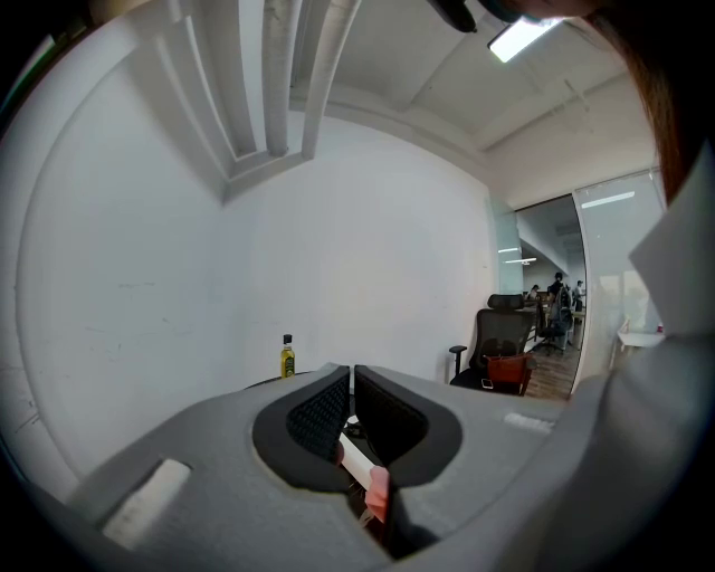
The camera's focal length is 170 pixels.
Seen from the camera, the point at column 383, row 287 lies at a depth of 1.162 m.
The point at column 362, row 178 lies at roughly 1.141 m from the camera.
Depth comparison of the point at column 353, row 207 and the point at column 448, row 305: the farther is the point at column 448, row 305.
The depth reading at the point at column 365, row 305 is 1.116 m.
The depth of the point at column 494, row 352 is 1.213 m.
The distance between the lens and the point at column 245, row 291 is 0.887 m.
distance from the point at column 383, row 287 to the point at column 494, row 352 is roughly 1.219 m
